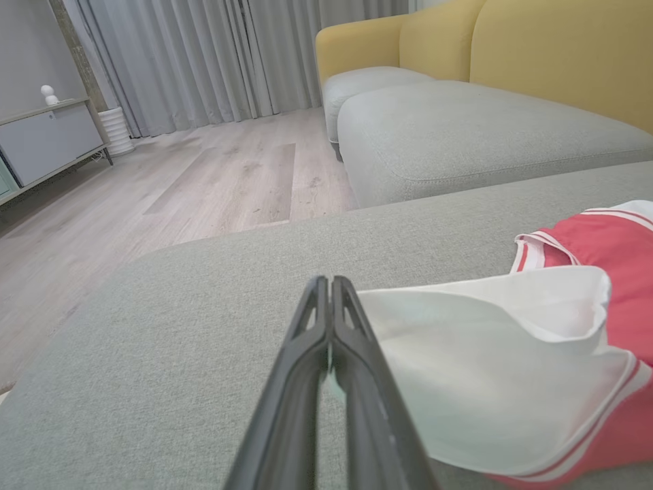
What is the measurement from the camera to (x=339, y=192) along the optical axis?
4.792 ft

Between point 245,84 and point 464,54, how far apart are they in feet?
8.01

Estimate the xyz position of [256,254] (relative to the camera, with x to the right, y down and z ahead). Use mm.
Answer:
(-79, 11, 372)

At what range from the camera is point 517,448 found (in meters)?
0.12

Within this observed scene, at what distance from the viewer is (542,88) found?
101.2 cm

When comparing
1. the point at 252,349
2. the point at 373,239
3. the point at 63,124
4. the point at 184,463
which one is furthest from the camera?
the point at 63,124

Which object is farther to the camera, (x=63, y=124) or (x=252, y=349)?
(x=63, y=124)

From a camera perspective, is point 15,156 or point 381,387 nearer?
point 381,387

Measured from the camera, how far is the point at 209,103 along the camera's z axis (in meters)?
3.43

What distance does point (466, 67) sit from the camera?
1512mm

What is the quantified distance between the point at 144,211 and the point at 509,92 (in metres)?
1.60

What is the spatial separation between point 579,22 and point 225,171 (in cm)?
170.5

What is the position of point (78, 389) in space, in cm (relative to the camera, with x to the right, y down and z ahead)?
(-19.3, 11.2, 24.8)

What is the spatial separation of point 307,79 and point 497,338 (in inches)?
144.96

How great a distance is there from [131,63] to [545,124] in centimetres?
373.9

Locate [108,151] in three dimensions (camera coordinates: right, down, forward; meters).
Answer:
(-1.803, -0.775, 2.750)

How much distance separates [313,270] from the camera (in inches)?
12.60

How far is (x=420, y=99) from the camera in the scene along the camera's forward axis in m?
1.04

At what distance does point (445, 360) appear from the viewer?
0.11 metres

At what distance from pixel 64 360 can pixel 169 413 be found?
5.76 inches

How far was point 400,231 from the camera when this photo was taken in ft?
1.18

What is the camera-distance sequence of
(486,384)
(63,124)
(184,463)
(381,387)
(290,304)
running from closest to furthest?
(381,387) < (486,384) < (184,463) < (290,304) < (63,124)
